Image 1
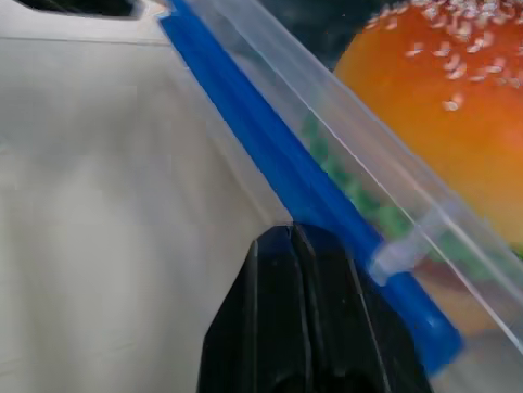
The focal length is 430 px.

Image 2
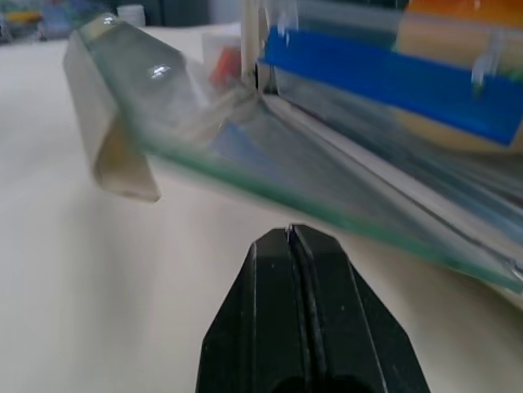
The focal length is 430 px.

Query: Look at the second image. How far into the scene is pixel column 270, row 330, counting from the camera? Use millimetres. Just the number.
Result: 62
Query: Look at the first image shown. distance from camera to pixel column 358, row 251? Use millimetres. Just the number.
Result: 90
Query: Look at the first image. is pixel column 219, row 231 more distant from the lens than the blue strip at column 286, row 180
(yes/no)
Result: Yes.
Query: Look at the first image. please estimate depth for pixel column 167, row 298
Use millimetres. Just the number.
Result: 166
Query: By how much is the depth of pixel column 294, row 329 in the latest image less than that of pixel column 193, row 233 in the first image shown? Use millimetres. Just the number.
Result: 131
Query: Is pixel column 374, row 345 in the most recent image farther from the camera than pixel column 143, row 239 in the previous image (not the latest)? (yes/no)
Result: No.
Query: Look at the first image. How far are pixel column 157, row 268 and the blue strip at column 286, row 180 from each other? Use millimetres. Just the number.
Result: 92
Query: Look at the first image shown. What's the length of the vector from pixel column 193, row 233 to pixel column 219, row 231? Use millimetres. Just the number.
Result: 12
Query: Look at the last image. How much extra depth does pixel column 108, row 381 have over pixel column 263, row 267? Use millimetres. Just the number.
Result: 84
